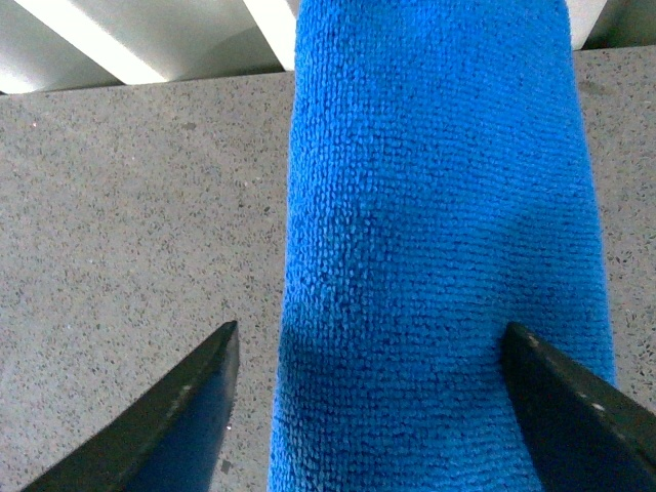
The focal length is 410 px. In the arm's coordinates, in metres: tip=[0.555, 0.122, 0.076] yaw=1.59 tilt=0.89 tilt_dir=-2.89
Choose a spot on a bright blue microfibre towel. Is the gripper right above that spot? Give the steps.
Bright blue microfibre towel: pixel (441, 247)
Where the gripper would land: (363, 338)
Gap right in the image ≈ 0.020 m
Gap up in the image ≈ 0.020 m
Image right, in the arm's axes = (cos(yaw), sin(yaw)) = (cos(1.59), sin(1.59)) = (-0.019, 1.000)
Image up, in the arm's axes = (-sin(yaw), cos(yaw)) = (-1.000, -0.019)
Move = gap right × image right + gap up × image up = 0.020 × (-0.019, 1.000) + 0.020 × (-1.000, -0.019) = (-0.020, 0.020) m
Goal = tip + move = (0.555, 0.122) + (-0.020, 0.020) = (0.535, 0.142) m
Length of the move = √((-0.020)² + 0.020²) = 0.028 m
Lined up (within 0.02 m)? 0.028 ≥ 0.02, so no
